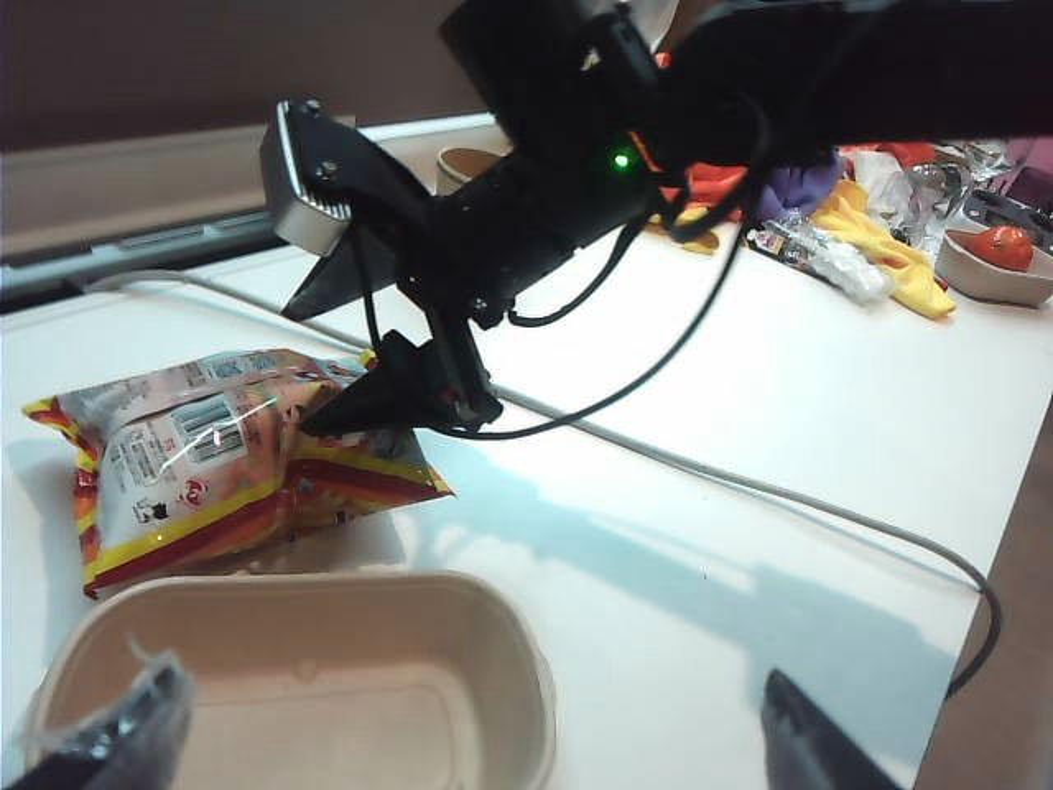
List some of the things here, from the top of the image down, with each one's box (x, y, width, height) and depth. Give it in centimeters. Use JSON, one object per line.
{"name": "yellow cloth", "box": [811, 179, 145, 140], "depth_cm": 94.9}
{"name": "clear plastic package", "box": [763, 212, 130, 92], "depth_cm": 87.4}
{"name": "red tomato", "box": [961, 225, 72, 47], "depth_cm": 95.5}
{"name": "beige bowl", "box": [936, 229, 117, 79], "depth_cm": 94.0}
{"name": "beige rectangular tray", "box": [30, 573, 524, 217], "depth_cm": 35.5}

